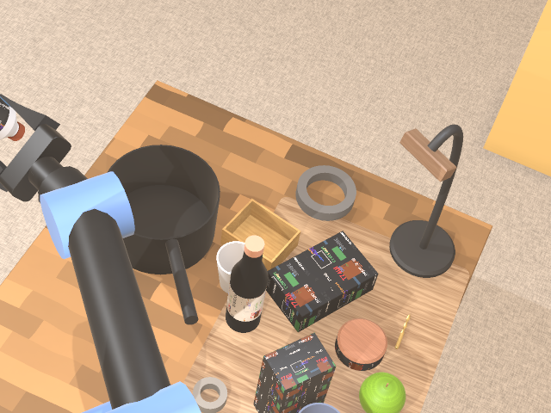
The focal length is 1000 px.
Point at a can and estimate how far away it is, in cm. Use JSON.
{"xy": [361, 344], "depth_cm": 166.4}
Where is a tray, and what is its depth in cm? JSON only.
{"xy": [265, 227], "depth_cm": 181.9}
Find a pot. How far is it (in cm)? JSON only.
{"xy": [168, 209], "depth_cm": 182.0}
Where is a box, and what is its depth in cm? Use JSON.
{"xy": [294, 377], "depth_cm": 146.4}
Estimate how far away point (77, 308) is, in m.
1.689
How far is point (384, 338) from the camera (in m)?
1.676
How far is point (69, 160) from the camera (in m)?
2.810
